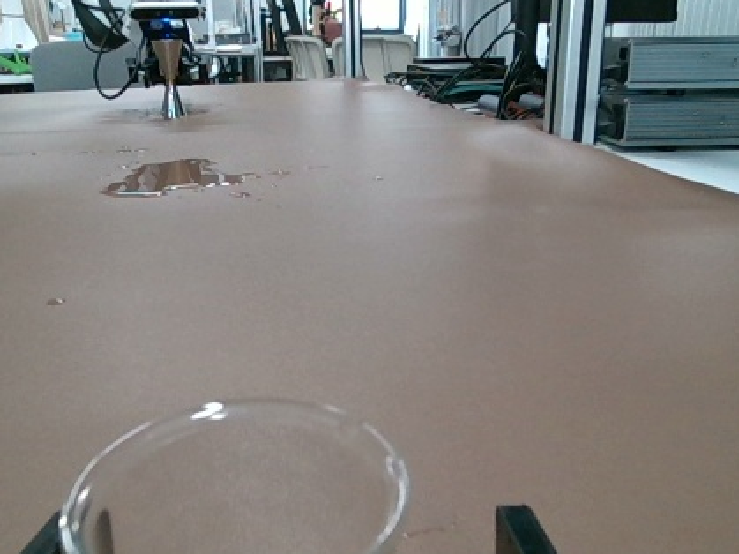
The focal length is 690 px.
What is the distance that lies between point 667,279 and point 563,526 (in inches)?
8.29

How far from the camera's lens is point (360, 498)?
7.41 inches

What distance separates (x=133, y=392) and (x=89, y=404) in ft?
0.052

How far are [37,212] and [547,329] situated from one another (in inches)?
15.42

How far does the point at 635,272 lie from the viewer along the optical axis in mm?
362

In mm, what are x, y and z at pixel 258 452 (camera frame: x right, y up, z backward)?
(-34, -53, -207)

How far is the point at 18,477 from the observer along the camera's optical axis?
199 mm

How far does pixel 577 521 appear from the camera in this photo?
18.2 centimetres

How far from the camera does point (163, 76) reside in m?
1.024

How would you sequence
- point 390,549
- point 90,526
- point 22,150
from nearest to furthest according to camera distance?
point 90,526
point 390,549
point 22,150

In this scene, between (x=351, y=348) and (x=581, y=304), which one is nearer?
(x=351, y=348)

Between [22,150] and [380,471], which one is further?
[22,150]

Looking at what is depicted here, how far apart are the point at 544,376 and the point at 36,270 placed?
281mm

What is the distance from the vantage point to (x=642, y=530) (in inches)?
7.04

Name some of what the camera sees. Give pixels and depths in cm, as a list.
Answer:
- cup [237, 537]: 17.3 cm

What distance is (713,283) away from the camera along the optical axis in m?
0.347

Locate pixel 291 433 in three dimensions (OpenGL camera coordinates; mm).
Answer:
(-25, -50, -218)

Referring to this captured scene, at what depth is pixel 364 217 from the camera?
473 mm
